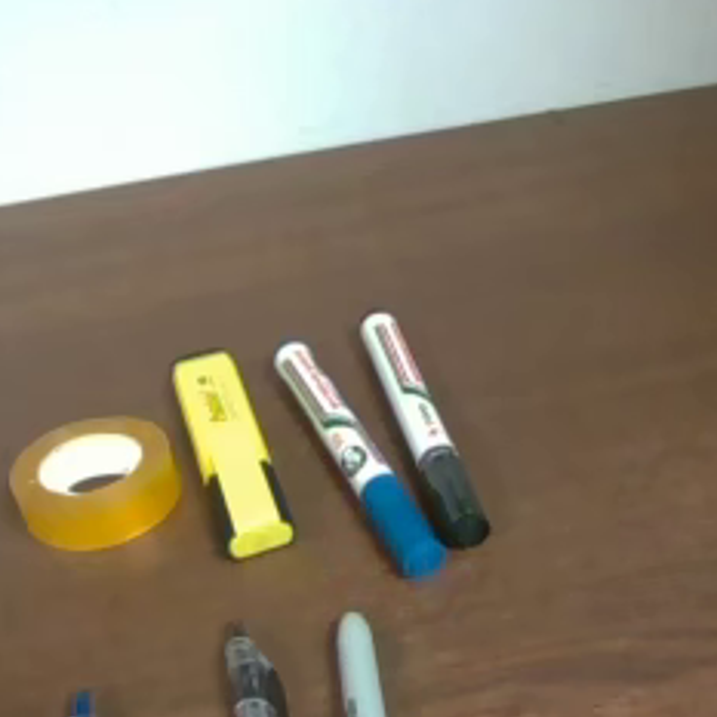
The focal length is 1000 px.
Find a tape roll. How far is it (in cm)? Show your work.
Location: (96, 450)
Edges: (21, 508), (169, 459)
Size in the image = √((169 - 21)² + (508 - 459)²) = 156 px
Physical size ≈ 5.4 cm
Distance from the camera = focal length · physical size / size in the image = 1000 · 5.4 / 156 = 34.6 cm
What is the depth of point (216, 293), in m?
0.488
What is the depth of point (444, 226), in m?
0.528
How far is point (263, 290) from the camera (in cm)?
48.7
